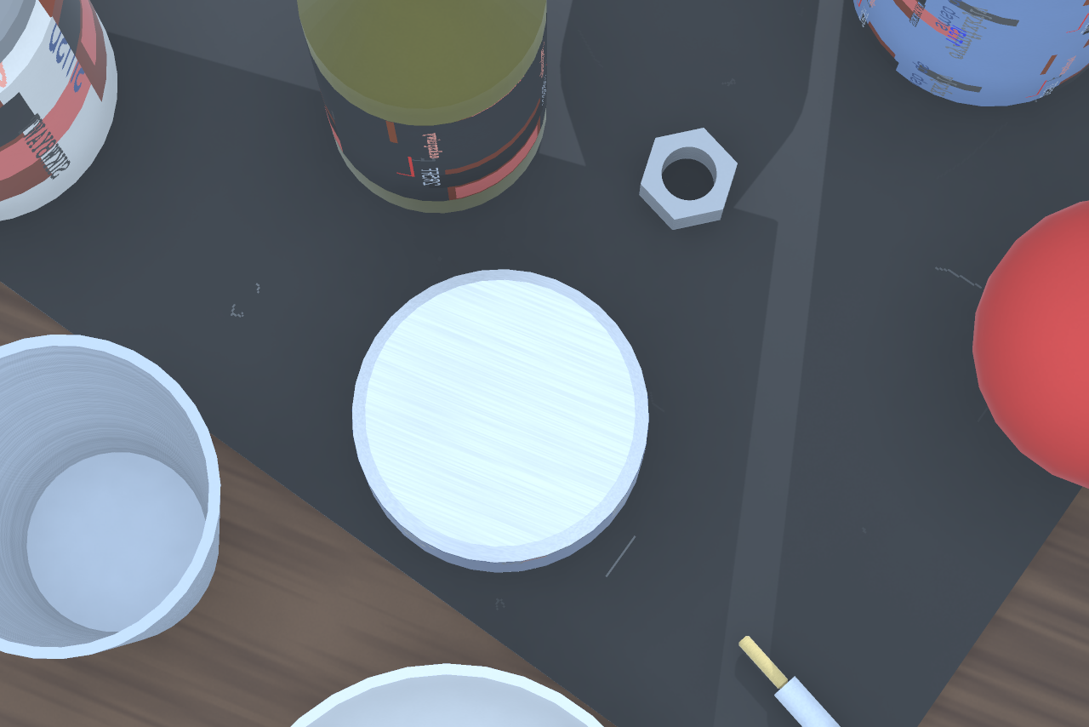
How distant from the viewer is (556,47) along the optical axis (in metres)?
0.827

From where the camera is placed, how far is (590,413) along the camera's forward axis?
77.1cm

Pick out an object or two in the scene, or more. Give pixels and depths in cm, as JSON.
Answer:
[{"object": "nut", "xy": [697, 151], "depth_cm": 81.1}, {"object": "cup", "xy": [99, 498], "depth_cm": 80.0}]

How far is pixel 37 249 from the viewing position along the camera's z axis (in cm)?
81.6

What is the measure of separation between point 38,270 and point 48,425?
6.9 centimetres

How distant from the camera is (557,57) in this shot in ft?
2.712

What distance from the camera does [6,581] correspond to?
0.766m

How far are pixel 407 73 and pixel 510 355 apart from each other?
109 mm

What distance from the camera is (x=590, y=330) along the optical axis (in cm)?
77.5

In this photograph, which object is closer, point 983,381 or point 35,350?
point 35,350

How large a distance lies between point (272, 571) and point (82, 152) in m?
0.136

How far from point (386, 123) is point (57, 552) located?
0.565 ft

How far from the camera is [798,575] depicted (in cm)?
79.8

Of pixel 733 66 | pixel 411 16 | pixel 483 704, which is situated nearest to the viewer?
pixel 411 16

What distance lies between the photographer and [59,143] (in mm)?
778

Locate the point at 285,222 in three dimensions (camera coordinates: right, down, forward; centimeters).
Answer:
(-7.8, -4.2, 81.7)

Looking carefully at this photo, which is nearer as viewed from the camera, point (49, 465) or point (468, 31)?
point (468, 31)

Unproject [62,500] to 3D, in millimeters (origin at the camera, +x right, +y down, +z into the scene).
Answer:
(-142, 41, 800)
